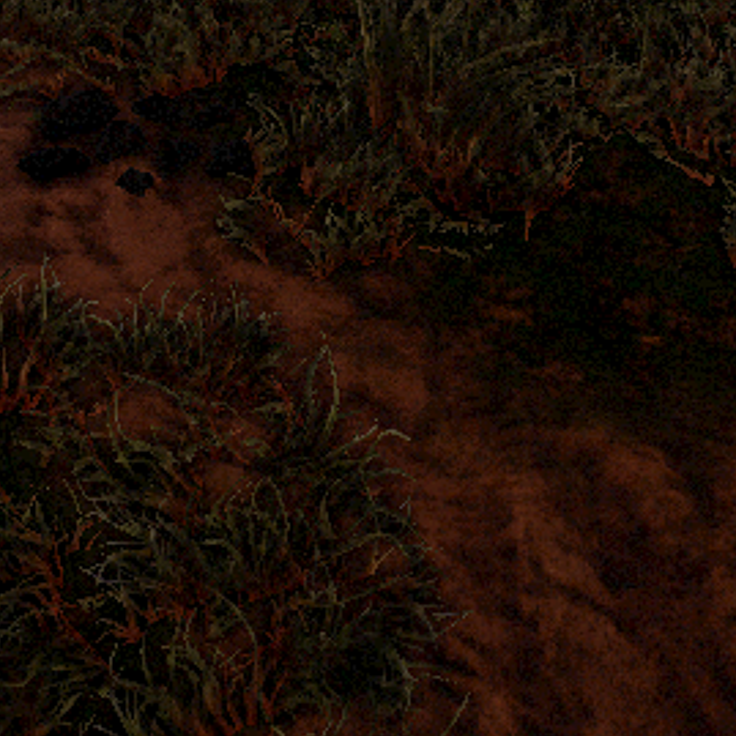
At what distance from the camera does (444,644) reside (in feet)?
5.27

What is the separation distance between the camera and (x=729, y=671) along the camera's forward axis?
1.66 metres

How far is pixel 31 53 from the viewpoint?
8.08ft

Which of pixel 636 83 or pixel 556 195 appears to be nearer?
pixel 556 195

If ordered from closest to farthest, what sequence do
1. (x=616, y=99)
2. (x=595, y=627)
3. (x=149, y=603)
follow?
1. (x=149, y=603)
2. (x=595, y=627)
3. (x=616, y=99)

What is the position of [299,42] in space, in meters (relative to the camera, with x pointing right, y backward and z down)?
(-0.22, -2.68, -1.06)

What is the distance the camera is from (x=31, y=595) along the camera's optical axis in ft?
5.18

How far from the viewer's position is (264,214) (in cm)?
217

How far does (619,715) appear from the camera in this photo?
5.19 ft

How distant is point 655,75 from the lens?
2.63 meters

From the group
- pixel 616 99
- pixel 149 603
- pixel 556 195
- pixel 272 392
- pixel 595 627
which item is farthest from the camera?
pixel 616 99

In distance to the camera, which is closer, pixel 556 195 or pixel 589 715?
pixel 589 715

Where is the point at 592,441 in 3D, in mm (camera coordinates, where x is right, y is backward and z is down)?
(438, -1878, 124)

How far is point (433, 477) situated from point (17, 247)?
1128 mm

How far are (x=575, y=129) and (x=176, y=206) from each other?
115 centimetres

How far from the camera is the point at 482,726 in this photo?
1542mm

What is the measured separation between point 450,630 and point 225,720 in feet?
1.31

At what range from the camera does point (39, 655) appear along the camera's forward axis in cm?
138

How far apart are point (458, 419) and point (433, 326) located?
0.24 metres

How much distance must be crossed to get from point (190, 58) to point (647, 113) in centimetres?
133

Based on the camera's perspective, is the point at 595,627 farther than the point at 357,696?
Yes

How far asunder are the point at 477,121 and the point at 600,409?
805mm

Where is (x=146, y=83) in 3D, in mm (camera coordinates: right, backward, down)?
(-650, -2405, -839)
